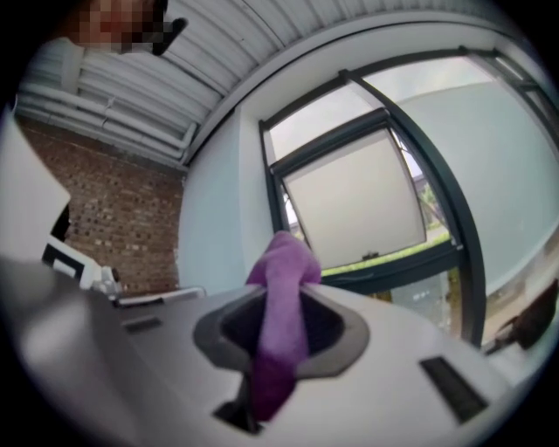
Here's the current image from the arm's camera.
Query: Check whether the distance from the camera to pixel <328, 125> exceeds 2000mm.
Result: no
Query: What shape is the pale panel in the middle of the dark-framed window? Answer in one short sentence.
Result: The pale panel is roughly rectangular.
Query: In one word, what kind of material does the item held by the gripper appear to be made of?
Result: Fabric
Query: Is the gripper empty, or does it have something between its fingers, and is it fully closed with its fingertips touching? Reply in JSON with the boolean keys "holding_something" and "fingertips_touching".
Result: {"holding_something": true, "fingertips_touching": false}
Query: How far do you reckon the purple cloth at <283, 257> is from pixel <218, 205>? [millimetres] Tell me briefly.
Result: Approximately 720mm.
